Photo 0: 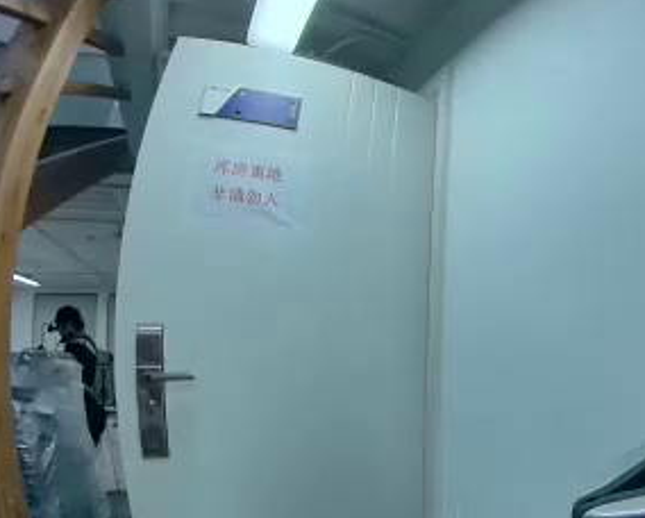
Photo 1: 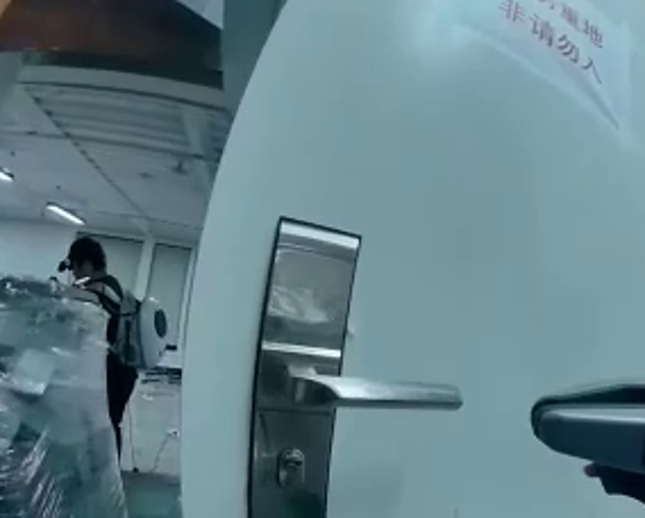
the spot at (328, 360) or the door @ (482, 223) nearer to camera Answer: The spot at (328, 360).
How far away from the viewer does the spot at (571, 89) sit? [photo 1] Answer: About 15.4 in.
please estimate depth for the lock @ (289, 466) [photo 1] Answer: About 10.5 in.
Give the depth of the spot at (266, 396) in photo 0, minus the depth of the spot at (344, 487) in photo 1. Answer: 26.0 in.
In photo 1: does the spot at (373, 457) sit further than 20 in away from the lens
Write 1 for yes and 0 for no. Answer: 0
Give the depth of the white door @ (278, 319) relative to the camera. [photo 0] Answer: About 39.1 in.
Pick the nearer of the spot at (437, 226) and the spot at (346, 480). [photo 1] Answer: The spot at (346, 480).
